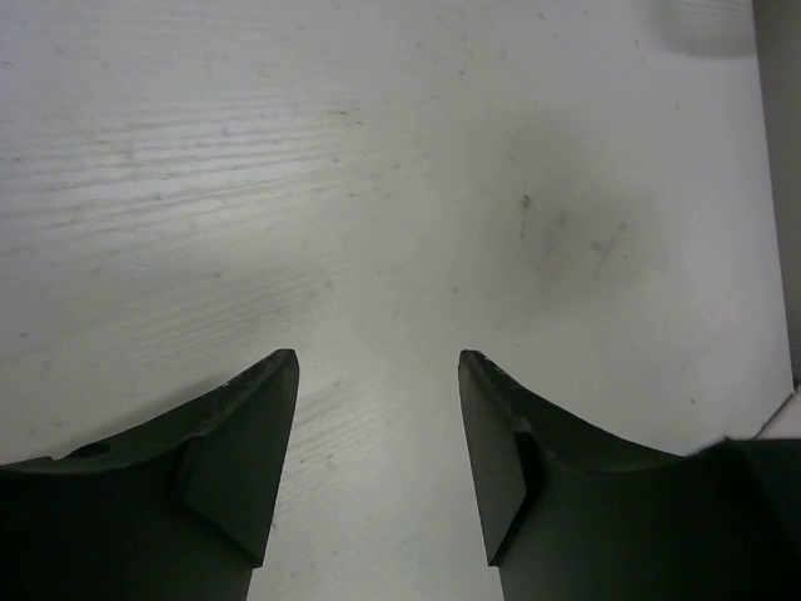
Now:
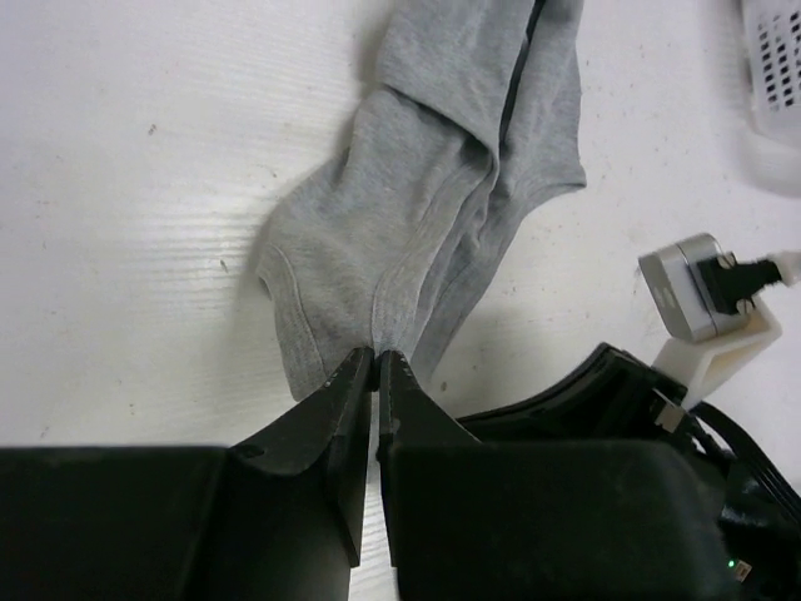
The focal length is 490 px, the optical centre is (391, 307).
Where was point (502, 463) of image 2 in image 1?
on the gripper
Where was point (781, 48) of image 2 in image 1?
out of view
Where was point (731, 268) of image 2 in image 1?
moved
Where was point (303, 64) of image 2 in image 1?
out of view
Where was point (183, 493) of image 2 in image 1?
on the gripper
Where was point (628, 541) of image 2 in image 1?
on the gripper
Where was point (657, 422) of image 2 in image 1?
moved
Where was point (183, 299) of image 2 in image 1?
out of view
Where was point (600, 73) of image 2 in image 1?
out of view
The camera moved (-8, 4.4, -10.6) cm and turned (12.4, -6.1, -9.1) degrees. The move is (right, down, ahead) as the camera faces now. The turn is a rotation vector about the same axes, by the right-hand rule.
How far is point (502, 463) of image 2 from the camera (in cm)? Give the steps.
Same point in image 1: it moves with the camera, so can't triangulate
Depth by eye ≈ 3.2 cm
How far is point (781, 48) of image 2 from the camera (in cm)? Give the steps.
Same point in image 1: out of view, so can't triangulate
Depth by eye ≈ 46.6 cm
